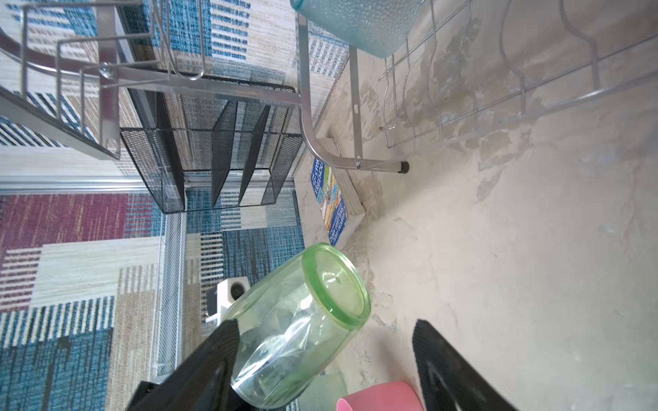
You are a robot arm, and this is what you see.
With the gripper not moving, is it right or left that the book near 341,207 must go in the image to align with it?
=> Left.
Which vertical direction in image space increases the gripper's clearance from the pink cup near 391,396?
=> Up.
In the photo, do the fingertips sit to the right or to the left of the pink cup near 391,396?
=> Left.
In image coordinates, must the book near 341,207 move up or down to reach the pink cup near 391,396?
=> Down.
